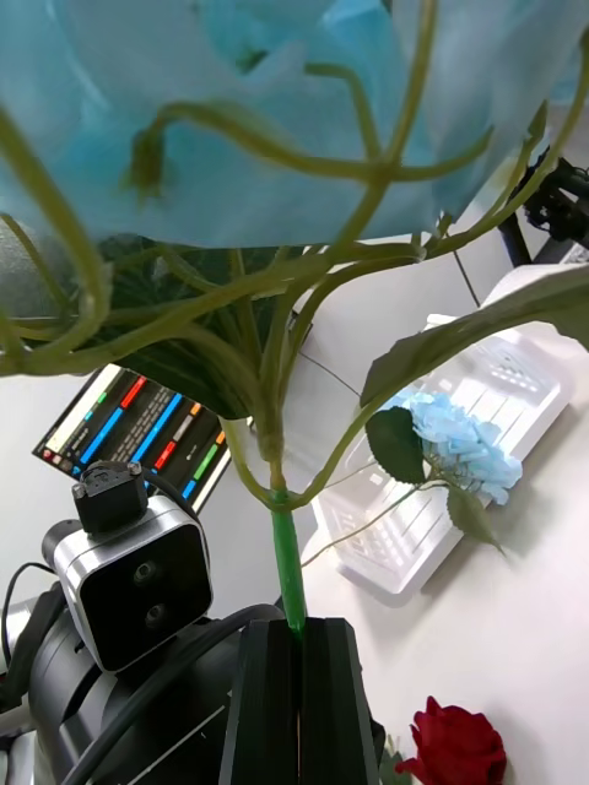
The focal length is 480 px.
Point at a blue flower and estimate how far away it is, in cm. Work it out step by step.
Pixel: (471, 454)
Edges: (436, 470), (469, 416)
Size in the image = sqrt((469 - 436)^2 + (470 - 416)^2) = 63 px
Physical size: about 7.9 cm
Depth = focal length * physical size / size in the image = 480 * 7.9 / 63 = 60.2 cm
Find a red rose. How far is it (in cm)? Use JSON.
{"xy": [448, 745], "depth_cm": 40.7}
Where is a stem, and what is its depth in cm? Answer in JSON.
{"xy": [399, 503], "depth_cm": 72.8}
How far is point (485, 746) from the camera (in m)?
0.410
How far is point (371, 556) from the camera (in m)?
0.680
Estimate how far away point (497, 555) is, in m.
0.554
